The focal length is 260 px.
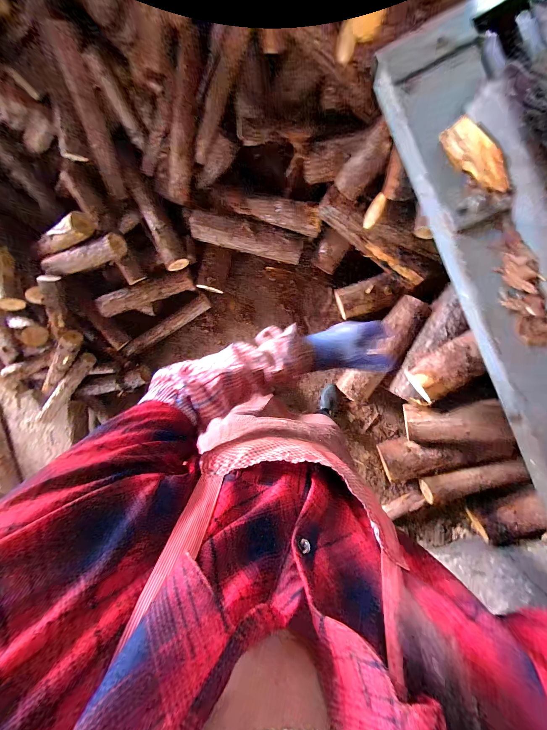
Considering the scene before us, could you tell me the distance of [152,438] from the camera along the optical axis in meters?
0.242

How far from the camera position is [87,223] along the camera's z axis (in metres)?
1.134

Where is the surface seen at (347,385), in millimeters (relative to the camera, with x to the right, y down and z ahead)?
(346, 96, 1203)

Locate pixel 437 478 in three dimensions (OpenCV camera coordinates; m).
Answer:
(0.727, 0.503, 1.138)

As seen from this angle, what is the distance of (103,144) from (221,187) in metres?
0.505

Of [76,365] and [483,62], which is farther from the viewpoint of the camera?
[76,365]

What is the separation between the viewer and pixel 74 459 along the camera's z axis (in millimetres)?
205

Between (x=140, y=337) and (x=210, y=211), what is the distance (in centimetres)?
78.3

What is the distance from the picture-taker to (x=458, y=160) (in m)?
0.401

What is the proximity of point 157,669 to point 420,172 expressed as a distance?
62.8 cm

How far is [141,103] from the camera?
1.064 metres

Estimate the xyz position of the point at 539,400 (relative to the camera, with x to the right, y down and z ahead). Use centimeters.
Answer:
(42.1, 5.6, 40.6)

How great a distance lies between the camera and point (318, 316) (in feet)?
4.531

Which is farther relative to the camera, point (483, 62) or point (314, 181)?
point (314, 181)

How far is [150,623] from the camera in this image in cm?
10.9

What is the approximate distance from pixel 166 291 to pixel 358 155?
1.026 meters

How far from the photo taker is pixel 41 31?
846 mm

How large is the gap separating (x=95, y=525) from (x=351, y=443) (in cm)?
132.7

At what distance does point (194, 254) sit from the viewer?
131.0 cm

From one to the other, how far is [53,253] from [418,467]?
203.8 cm

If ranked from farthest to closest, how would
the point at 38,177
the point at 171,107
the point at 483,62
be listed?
1. the point at 38,177
2. the point at 171,107
3. the point at 483,62

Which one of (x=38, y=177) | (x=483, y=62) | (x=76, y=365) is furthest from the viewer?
(x=76, y=365)

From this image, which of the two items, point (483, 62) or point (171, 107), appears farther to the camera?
point (171, 107)
